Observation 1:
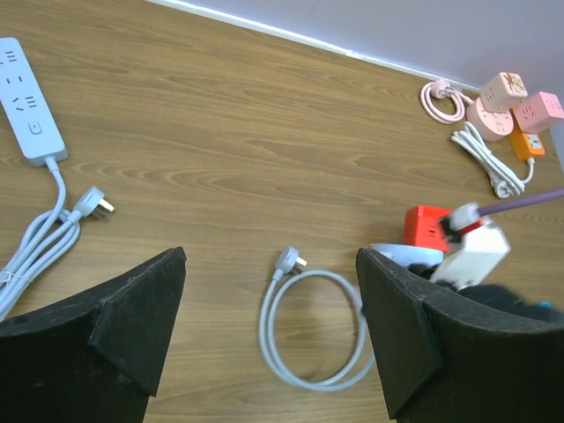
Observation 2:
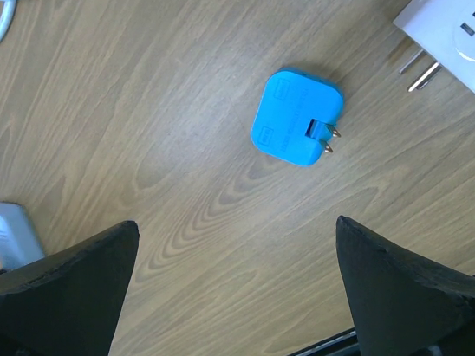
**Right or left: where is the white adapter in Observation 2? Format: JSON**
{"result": "right"}

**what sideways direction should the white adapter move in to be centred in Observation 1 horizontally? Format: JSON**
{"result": "right"}

